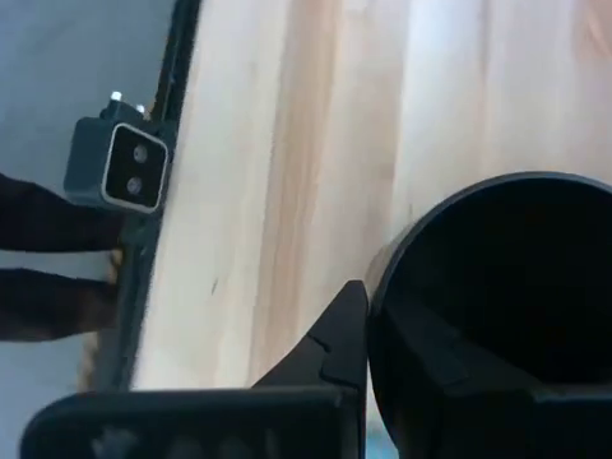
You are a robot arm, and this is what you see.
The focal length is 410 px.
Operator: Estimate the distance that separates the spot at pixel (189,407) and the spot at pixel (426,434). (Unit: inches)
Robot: 1.8
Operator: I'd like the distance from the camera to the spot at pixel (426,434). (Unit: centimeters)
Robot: 6.6
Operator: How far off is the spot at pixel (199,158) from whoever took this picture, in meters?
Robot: 0.270
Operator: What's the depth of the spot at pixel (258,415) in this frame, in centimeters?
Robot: 3.5
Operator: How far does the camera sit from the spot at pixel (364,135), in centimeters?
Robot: 24.4
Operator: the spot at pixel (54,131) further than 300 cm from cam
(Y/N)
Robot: N.
